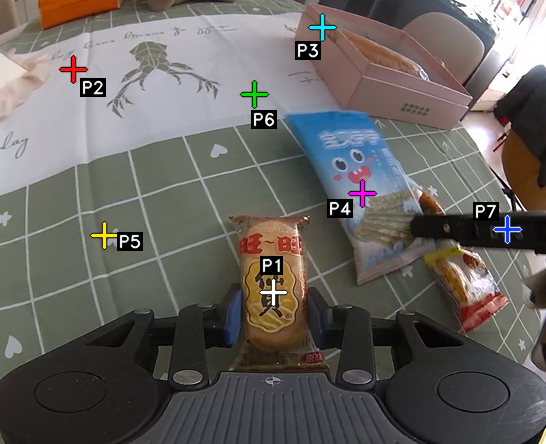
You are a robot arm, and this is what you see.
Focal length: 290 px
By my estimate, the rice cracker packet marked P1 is 5.4 inches from the camera.
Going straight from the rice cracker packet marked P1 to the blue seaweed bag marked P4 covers 4.3 inches.
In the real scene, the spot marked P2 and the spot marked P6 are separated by 9.0 inches, point to point.
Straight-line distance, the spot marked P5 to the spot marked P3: 13.4 inches.
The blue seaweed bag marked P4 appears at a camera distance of 8.1 inches.
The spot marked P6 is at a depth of 10.8 inches.
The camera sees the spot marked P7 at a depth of 4.5 inches.
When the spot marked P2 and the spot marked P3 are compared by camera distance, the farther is the spot marked P3.
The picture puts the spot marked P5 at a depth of 6.5 inches.
